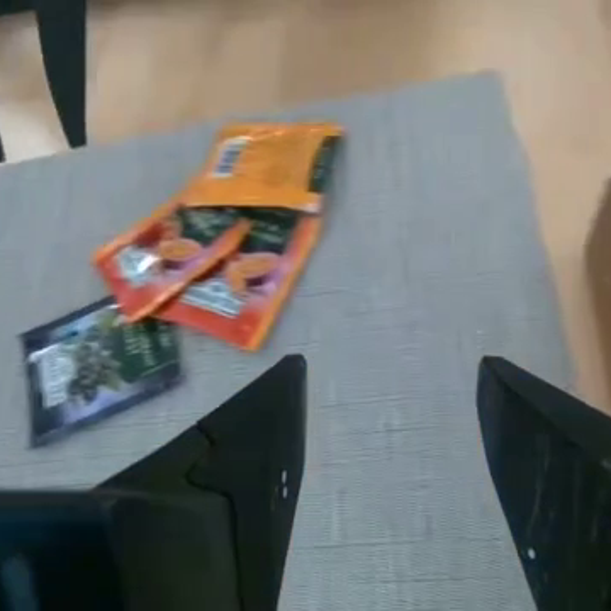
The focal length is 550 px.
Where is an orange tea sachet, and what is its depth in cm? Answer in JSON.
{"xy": [158, 257], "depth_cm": 28.7}
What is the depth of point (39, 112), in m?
0.38
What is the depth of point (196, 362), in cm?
25.8
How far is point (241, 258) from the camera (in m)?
0.28
